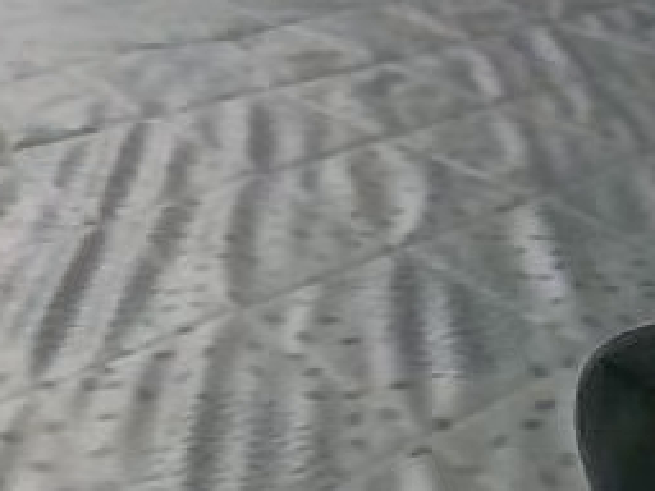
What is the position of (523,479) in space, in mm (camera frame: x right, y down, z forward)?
(65, 80, 360)

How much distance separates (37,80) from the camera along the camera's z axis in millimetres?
647

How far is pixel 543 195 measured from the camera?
557 mm

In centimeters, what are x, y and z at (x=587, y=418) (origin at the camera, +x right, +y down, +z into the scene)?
(2.6, 1.7, 10.8)

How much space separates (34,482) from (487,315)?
20.7cm

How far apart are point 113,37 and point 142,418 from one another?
0.417 meters

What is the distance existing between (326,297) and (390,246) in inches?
2.26

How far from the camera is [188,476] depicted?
1.130ft

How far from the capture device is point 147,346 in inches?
16.02

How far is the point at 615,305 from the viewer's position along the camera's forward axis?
468mm

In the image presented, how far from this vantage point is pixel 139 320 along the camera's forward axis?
16.65 inches

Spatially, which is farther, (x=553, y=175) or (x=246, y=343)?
(x=553, y=175)

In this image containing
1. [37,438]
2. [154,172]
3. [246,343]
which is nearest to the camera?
[37,438]

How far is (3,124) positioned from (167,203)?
0.446 ft

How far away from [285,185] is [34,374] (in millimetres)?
200

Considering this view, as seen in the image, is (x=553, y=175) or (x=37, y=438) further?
(x=553, y=175)

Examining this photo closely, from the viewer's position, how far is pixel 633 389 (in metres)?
0.099

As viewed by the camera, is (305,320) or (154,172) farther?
(154,172)

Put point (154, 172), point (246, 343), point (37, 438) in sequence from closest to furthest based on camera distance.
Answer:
point (37, 438), point (246, 343), point (154, 172)

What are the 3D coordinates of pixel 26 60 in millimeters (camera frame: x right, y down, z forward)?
(-198, -122, 677)

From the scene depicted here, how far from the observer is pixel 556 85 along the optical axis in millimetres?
698

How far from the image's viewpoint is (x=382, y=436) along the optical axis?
0.373m

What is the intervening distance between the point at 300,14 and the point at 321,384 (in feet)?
1.491
